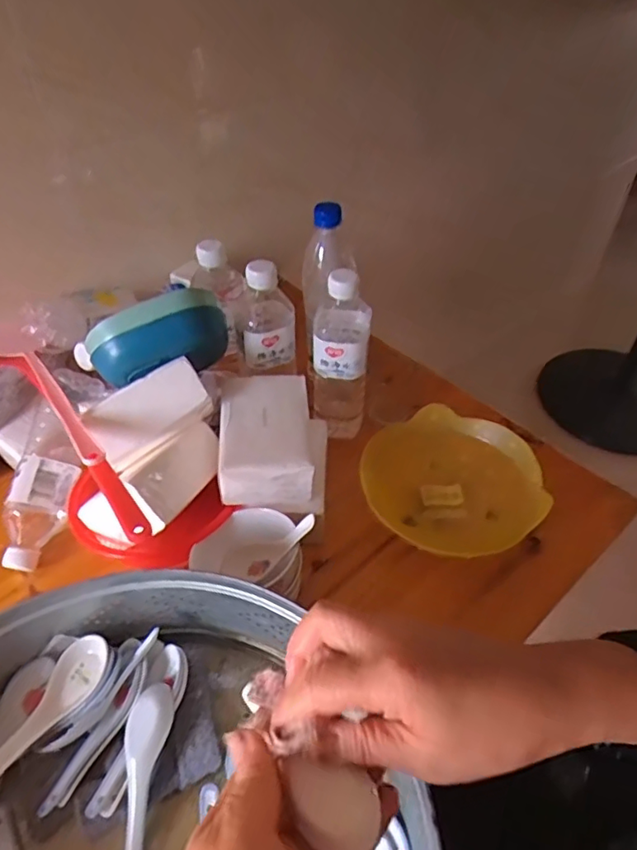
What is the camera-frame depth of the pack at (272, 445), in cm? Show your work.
Edge pixels: (280, 375), (280, 512)
Physical span across the view ≈ 14.1 cm
Span in the image = 512 - 375 = 137 px
Focal length ≈ 570 px
Depth = focal length · physical span / span in the image = 570 · 14.1 / 137 = 58.7 cm
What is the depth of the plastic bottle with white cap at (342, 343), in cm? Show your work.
Edge pixels: (347, 268), (331, 438)
Physical span across the view ≈ 19.2 cm
Span in the image = √((347 - 331)² + (438 - 268)²) = 171 px
Depth = focal length · physical span / span in the image = 570 · 19.2 / 171 = 64.0 cm
